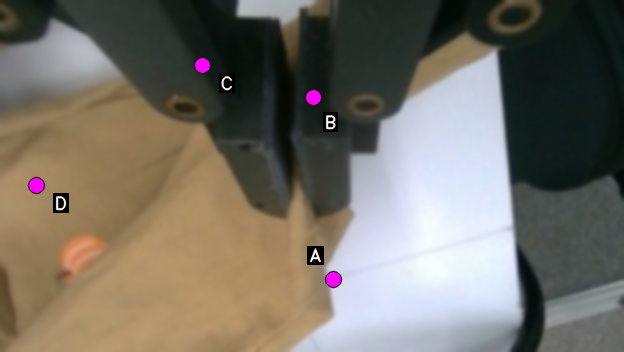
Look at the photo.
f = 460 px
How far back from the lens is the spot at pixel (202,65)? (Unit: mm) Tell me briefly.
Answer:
The depth of the spot at pixel (202,65) is 65mm.
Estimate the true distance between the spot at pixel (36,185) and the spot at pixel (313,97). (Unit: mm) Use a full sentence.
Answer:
The 3D distance between the spot at pixel (36,185) and the spot at pixel (313,97) comes to 149mm.
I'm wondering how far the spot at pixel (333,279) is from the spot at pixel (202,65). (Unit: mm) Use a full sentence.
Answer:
From the spot at pixel (202,65) to the spot at pixel (333,279) it is 161mm.
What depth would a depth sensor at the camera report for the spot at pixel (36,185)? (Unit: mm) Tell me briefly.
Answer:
The spot at pixel (36,185) sits 183mm from the camera.
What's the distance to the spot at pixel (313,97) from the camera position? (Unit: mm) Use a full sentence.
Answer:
The spot at pixel (313,97) appears at a camera distance of 80mm.
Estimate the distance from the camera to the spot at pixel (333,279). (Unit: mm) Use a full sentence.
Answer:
From the lens, the spot at pixel (333,279) is about 211mm away.
